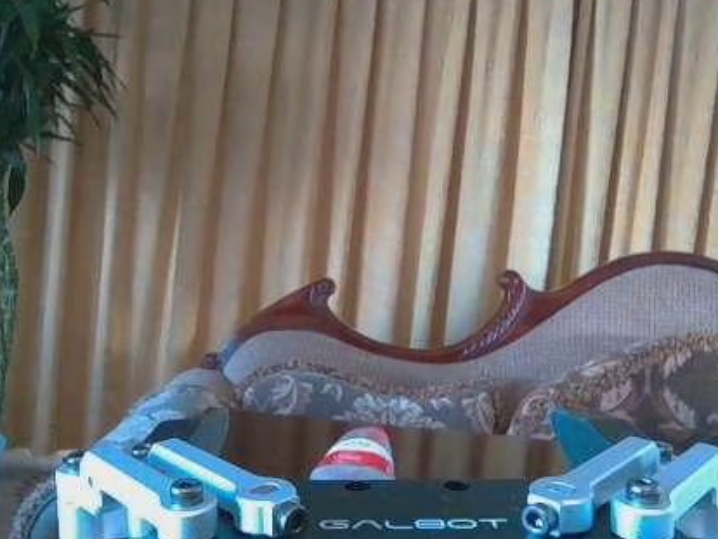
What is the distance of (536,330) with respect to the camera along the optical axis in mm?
2080

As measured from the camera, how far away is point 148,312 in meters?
2.620

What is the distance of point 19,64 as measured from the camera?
1.811m

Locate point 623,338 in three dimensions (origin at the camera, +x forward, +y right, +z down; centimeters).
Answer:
(198.6, 76.8, 20.1)

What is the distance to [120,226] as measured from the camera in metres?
2.592

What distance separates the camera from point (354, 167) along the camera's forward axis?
8.512ft

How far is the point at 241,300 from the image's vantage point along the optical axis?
8.613 feet

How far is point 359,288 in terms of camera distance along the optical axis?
2.624 m

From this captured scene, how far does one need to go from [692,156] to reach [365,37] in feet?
4.421

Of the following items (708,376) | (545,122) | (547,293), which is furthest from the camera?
(545,122)

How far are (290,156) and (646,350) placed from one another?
4.685 feet

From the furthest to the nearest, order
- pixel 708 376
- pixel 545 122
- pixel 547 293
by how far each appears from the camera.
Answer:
pixel 545 122 → pixel 547 293 → pixel 708 376

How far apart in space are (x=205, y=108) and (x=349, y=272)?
82.6 centimetres

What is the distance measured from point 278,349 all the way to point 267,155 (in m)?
0.903

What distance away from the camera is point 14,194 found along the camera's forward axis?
6.863 ft

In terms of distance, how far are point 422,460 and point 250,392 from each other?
1098mm

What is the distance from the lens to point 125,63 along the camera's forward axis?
2.551m

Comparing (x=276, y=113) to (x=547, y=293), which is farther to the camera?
(x=276, y=113)

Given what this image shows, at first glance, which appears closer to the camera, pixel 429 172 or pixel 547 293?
pixel 547 293

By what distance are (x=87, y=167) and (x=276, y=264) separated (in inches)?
31.60

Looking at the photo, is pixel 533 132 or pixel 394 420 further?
pixel 533 132

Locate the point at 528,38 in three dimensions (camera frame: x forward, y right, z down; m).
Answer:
(2.568, 0.638, -0.871)

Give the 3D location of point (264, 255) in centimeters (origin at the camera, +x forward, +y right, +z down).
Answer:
(261.6, -36.1, -5.3)
